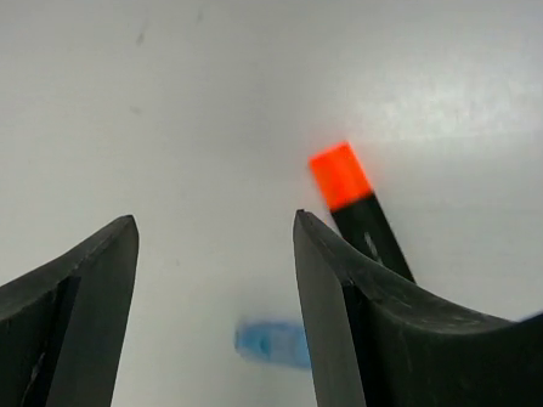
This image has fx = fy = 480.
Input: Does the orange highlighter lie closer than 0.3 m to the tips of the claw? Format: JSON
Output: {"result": true}
